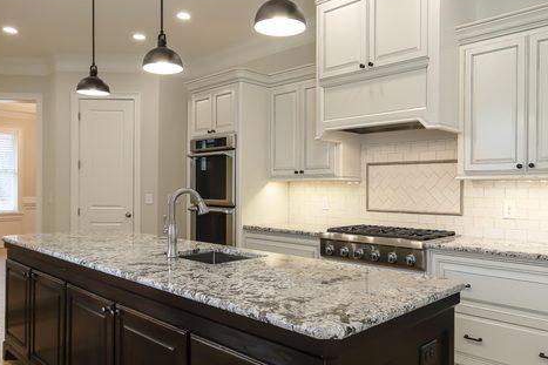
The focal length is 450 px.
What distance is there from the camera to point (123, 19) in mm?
4439

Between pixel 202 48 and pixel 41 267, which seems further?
pixel 202 48

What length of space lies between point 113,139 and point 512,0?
4.54m

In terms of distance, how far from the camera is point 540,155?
270cm

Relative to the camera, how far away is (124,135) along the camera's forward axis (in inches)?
225

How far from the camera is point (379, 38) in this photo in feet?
10.4

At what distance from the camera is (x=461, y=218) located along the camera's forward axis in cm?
338

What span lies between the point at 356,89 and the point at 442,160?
0.88m

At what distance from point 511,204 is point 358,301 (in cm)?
223

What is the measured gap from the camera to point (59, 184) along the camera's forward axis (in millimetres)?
5617

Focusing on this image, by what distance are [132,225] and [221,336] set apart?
14.7 feet

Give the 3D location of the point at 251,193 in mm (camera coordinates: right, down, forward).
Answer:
(-213, 102, 4347)

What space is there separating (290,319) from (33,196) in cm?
938

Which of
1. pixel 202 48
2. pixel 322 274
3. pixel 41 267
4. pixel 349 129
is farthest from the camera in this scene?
pixel 202 48

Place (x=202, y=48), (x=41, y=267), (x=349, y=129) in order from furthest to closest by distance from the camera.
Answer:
(x=202, y=48) → (x=349, y=129) → (x=41, y=267)

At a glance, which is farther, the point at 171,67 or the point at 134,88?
the point at 134,88

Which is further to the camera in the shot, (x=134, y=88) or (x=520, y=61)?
(x=134, y=88)

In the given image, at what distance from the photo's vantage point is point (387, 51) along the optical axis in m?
3.12

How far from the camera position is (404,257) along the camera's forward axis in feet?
9.71

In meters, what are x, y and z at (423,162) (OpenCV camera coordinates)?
(1.19, -0.16, 3.59)

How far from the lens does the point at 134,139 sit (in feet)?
18.8

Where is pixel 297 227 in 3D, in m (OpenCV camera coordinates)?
(0.21, 0.40, 4.03)

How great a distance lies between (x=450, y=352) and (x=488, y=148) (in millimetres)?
1692
